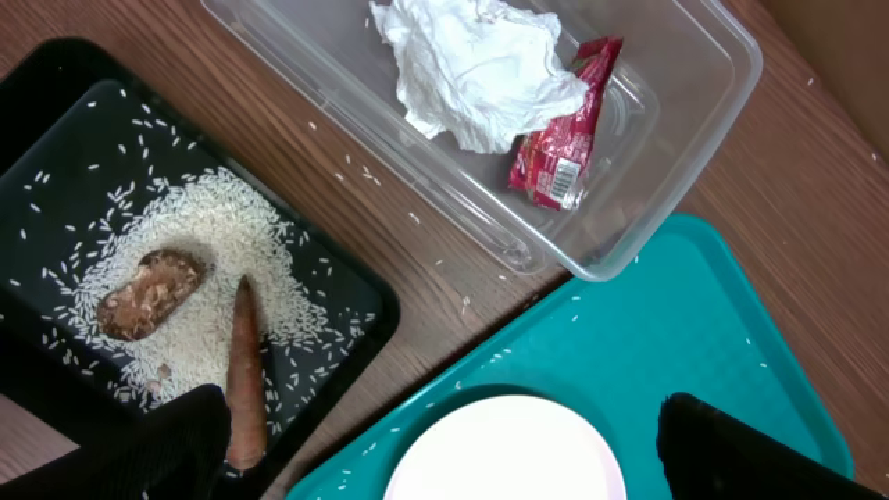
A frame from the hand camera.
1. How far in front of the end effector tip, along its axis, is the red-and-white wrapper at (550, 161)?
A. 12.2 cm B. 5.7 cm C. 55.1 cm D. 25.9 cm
D
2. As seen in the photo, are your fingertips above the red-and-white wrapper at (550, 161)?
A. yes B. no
B
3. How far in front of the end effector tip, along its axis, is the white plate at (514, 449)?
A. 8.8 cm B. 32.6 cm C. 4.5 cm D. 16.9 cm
D
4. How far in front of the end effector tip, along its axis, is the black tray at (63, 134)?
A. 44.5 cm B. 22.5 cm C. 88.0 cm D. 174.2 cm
B
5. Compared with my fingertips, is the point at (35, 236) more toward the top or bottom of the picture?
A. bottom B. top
B
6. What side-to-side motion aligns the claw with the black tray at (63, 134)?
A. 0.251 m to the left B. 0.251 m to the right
A
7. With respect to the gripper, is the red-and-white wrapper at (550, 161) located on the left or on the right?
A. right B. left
A
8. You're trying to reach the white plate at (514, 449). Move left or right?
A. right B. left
A
